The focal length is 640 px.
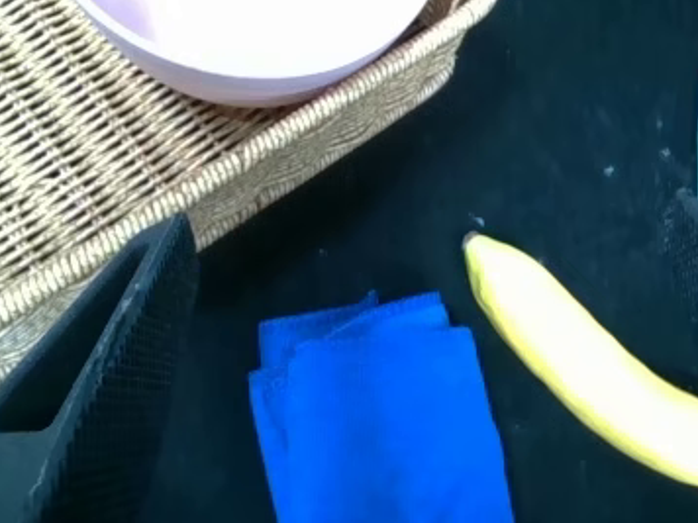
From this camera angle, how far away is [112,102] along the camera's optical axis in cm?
28.0

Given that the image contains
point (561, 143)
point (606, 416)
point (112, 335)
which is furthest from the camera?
point (561, 143)

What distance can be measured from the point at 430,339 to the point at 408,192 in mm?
81

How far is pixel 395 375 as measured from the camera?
0.789ft

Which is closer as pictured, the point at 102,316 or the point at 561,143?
the point at 102,316

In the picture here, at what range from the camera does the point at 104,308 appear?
0.304 ft

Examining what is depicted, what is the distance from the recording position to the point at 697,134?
0.328 metres

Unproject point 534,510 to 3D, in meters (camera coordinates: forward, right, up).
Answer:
(0.271, 0.080, -0.107)

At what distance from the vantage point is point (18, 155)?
27.0cm

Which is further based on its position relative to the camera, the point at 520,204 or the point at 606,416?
the point at 520,204

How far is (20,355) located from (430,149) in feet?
0.644

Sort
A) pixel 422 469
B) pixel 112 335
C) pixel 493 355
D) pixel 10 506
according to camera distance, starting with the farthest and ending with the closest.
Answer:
pixel 493 355
pixel 422 469
pixel 112 335
pixel 10 506

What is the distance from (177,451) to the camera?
0.259m

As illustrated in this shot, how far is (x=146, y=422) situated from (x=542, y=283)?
0.683ft

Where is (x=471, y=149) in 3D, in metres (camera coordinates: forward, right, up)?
(0.308, 0.061, 0.055)

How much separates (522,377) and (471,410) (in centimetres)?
4.6

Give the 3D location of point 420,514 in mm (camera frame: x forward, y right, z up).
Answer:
(235, 27, -93)

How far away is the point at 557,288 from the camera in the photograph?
27.2 centimetres

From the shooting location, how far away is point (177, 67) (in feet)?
0.705

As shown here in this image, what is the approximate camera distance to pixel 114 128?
0.278m

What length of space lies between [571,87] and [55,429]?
313 millimetres

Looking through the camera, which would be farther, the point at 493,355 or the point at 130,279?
the point at 493,355
